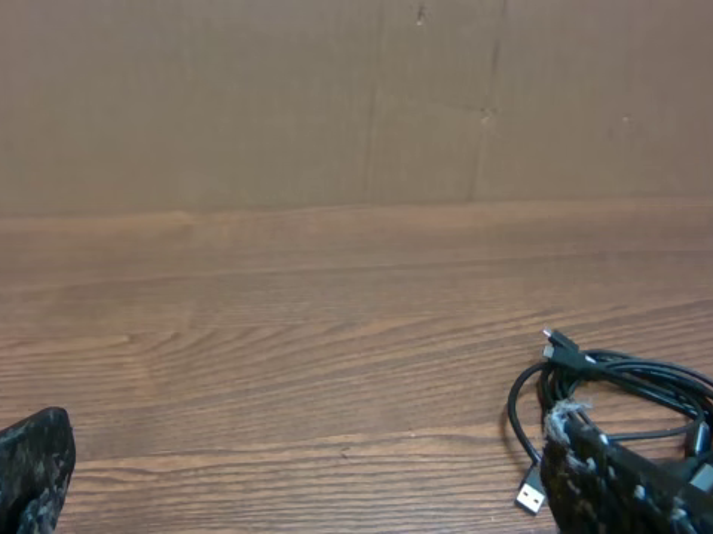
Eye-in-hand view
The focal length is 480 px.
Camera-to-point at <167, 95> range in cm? 52.5 cm from the camera.
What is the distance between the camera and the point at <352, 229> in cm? Approximately 56.9 cm.
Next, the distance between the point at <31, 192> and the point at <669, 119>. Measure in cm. That's roughly 81.9 cm.
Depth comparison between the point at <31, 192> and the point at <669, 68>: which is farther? I'd go with the point at <669, 68>.
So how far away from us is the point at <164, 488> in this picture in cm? Somewhere near 26.2 cm.
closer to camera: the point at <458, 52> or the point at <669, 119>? Pretty sure it's the point at <458, 52>.
